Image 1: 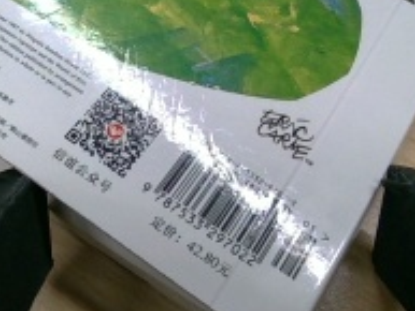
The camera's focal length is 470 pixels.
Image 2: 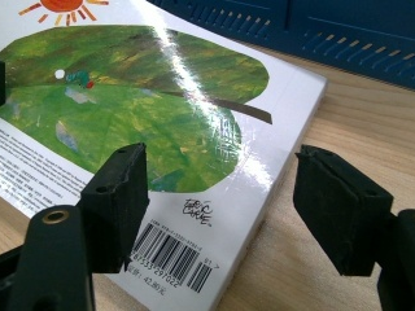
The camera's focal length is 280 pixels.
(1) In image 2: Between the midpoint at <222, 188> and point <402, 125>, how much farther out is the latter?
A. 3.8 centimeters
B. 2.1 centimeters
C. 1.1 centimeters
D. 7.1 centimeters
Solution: A
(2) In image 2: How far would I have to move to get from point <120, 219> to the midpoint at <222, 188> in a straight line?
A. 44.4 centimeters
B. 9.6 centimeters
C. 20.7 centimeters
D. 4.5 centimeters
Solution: D
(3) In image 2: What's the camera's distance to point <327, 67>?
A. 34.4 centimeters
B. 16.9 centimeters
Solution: B
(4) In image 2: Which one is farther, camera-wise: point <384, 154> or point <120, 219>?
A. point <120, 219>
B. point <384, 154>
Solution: B
